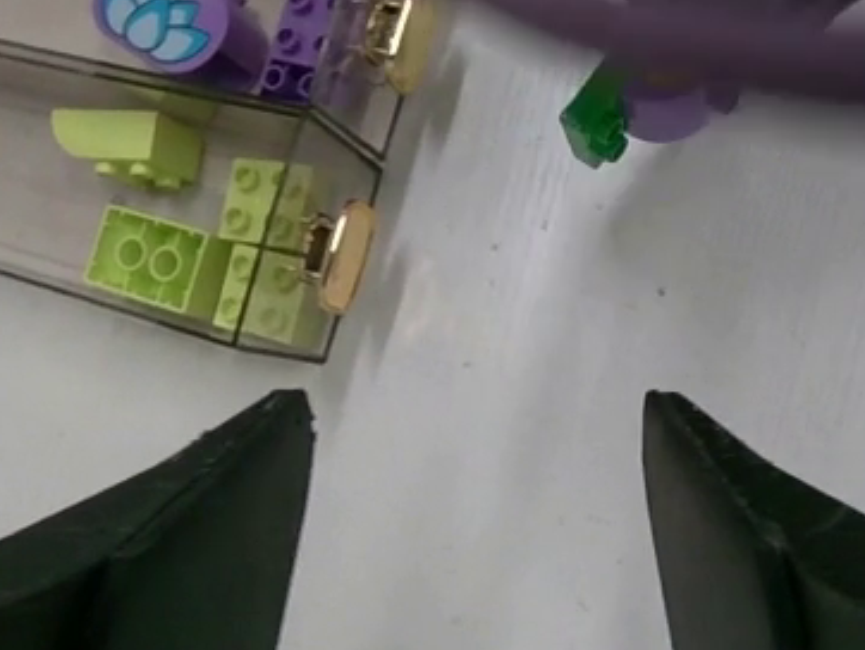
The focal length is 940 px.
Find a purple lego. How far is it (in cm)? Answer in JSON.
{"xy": [173, 10], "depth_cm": 35.2}
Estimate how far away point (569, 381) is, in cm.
33.1
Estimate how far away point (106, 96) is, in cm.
36.0
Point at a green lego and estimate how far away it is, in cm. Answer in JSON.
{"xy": [156, 261], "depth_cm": 35.3}
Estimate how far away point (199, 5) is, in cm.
35.0
